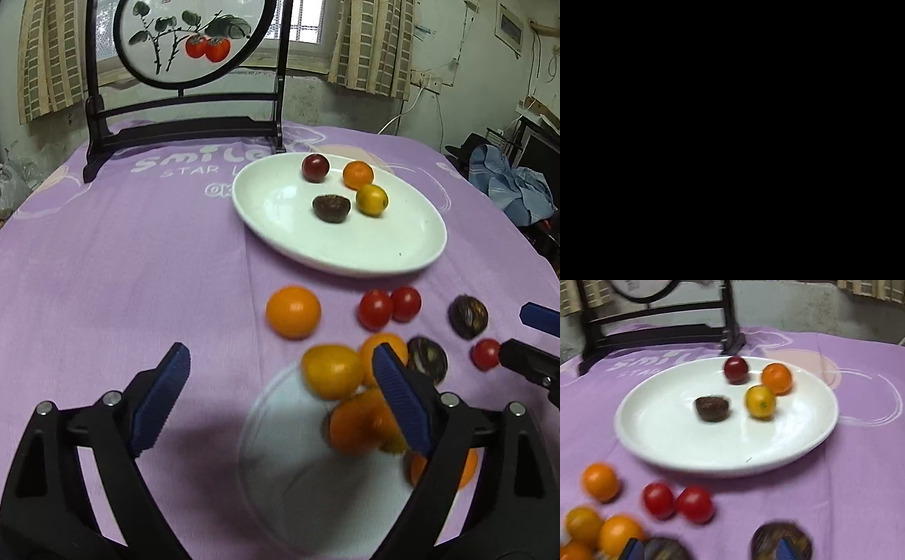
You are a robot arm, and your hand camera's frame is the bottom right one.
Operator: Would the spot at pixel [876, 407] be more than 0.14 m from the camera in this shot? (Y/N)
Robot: Y
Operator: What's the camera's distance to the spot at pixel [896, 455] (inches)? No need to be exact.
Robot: 10 in
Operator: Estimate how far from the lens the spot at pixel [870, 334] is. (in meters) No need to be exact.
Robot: 0.96 m
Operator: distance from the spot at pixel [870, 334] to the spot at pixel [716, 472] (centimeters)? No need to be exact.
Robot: 104 cm
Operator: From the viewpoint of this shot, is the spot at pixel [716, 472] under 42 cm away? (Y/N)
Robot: Y
